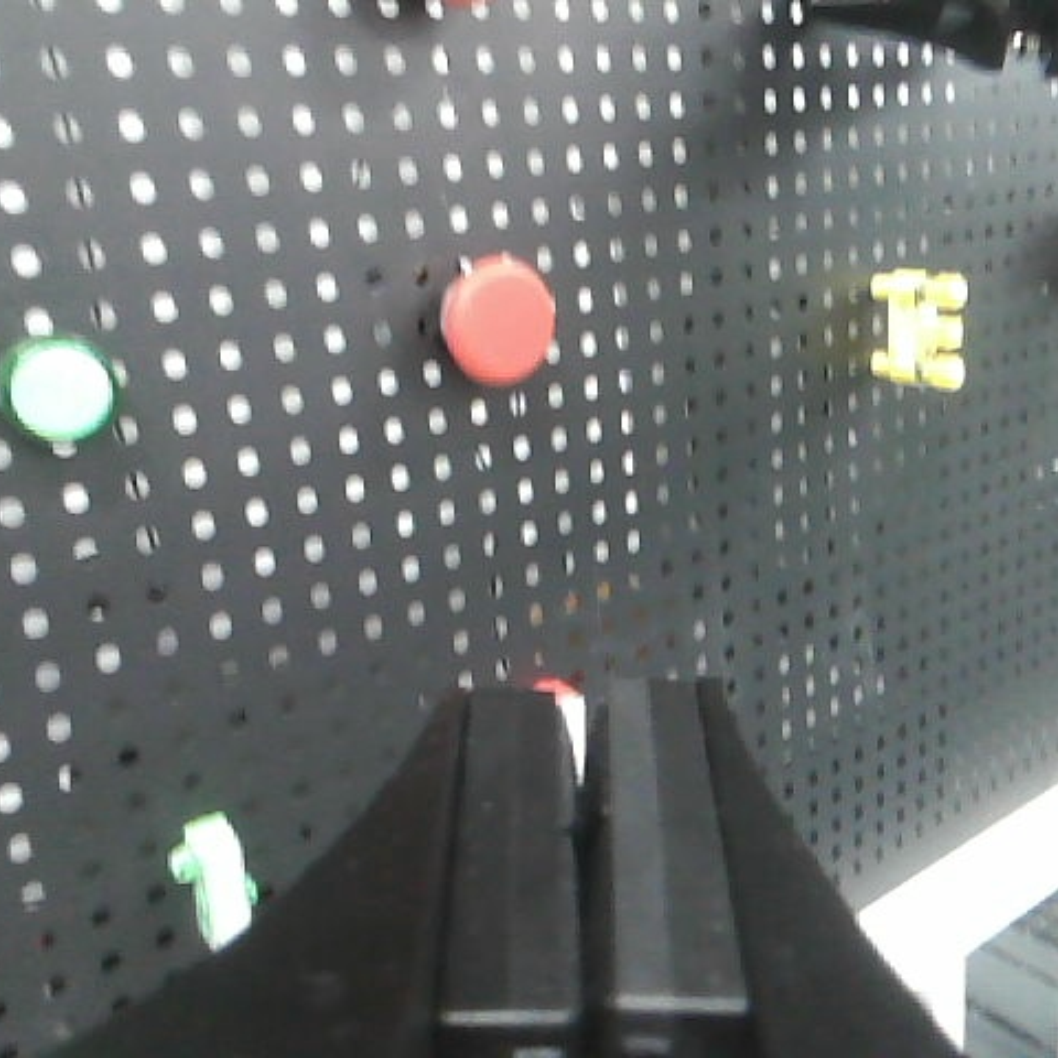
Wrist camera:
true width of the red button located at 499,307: 3.8 centimeters
